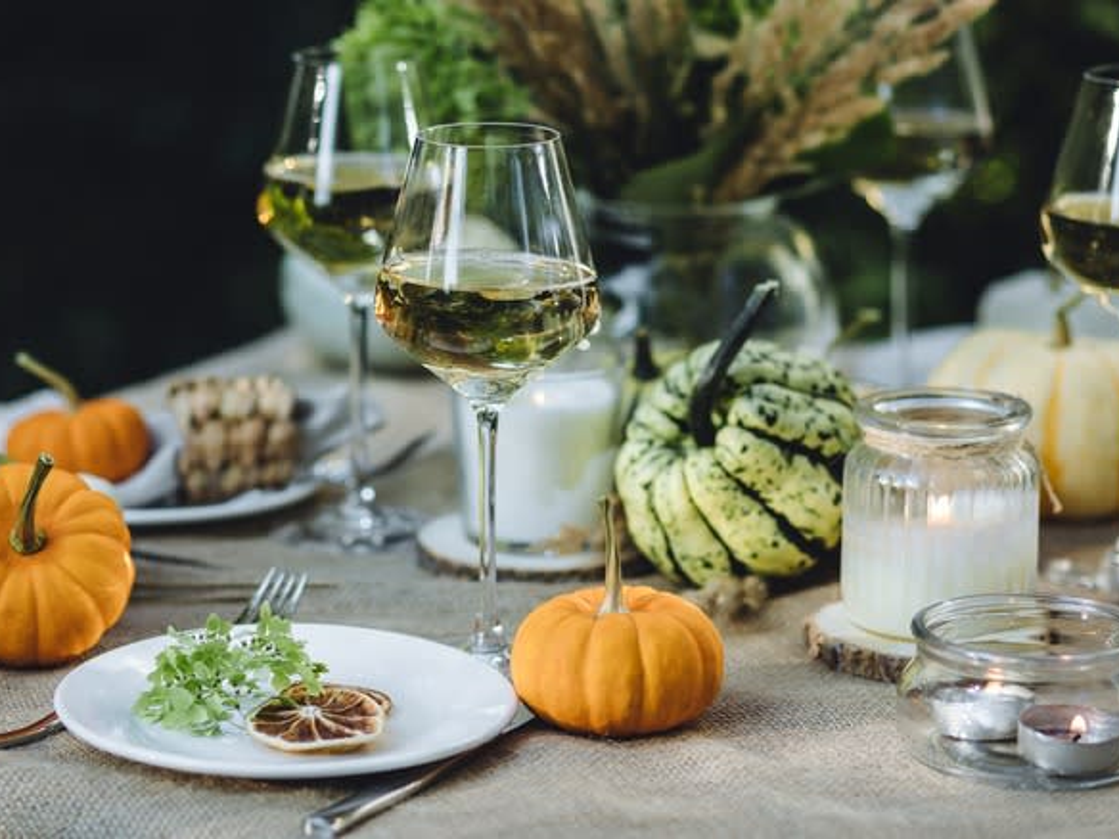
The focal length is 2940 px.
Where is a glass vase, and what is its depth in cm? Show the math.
Location: (711, 271)
Edges: (591, 242), (836, 301)
Size in pixels = √((836 − 591)² + (301 − 242)²) = 252 px
Physical size ≈ 13.5 cm
Depth = focal length × physical size / size in pixels = 2940 × 13.5 / 252 = 157.5 cm
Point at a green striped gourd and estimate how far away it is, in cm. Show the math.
Location: (738, 458)
Edges: (688, 581), (773, 282)
Size in pixels = √((773 − 688)² + (581 − 282)²) = 311 px
Physical size ≈ 13.9 cm
Depth = focal length × physical size / size in pixels = 2940 × 13.9 / 311 = 131.4 cm
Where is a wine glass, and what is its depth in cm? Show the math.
Location: (487, 288)
Edges: (487, 123), (491, 663)
Size in pixels = √((491 − 487)² + (663 − 123)²) = 540 px
Physical size ≈ 21.2 cm
Depth = focal length × physical size / size in pixels = 2940 × 21.2 / 540 = 115.4 cm
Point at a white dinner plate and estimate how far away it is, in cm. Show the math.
Location: (353, 656)
Edges: (62, 717), (514, 698)
Size in pixels = √((514 − 62)² + (717 − 698)²) = 452 px
Physical size ≈ 17.6 cm
Depth = focal length × physical size / size in pixels = 2940 × 17.6 / 452 = 114.5 cm
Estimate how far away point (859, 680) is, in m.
1.21
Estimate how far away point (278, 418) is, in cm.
147.1
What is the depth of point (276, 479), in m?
1.47
